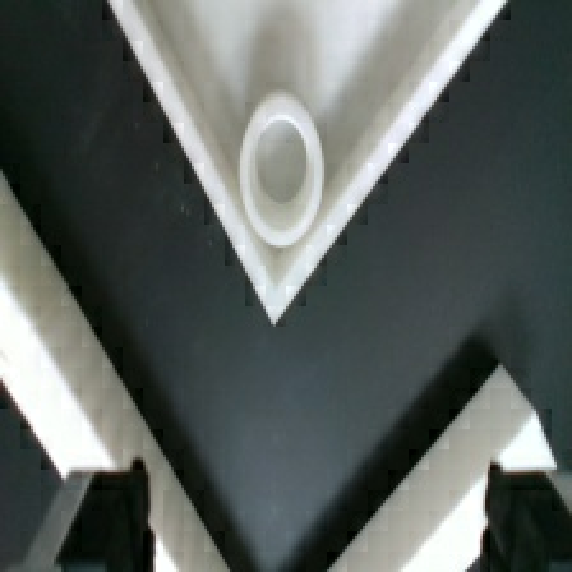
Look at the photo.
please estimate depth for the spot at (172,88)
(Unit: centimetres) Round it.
15
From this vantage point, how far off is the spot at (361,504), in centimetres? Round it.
21
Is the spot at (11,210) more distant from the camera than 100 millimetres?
yes
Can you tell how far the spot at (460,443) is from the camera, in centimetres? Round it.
19
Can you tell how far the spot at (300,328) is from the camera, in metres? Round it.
0.20
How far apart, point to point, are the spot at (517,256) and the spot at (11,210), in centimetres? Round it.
23
